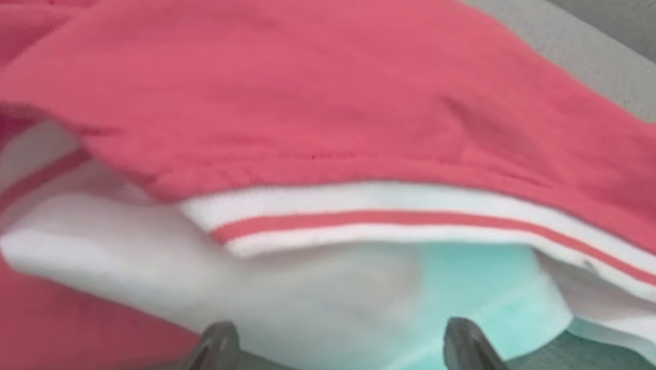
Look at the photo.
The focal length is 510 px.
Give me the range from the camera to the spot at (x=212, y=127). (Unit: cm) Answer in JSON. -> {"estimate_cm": 10.6}
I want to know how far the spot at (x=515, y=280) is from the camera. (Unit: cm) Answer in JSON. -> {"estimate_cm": 12.1}
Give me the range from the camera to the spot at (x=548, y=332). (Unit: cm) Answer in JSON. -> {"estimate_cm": 12.3}
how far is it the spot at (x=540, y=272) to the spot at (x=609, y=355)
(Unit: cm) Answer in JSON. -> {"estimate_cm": 5.2}
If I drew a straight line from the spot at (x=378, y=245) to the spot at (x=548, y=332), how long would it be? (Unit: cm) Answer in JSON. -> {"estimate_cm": 5.2}
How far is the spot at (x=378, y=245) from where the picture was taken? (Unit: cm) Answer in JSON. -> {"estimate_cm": 11.1}
